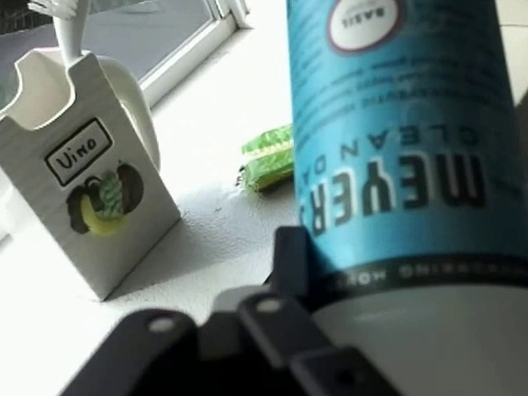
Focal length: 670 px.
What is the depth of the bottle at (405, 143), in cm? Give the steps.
Real size ≈ 5.2 cm
Opposite edges: (294, 165), (515, 122)
Size in the image = √((515 − 294)² + (165 − 122)²) = 225 px
Depth = focal length × real size ÷ size in the image = 670 × 5.2 ÷ 225 = 15.5 cm
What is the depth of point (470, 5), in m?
0.160
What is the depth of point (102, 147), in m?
0.539
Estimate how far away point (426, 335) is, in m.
0.127
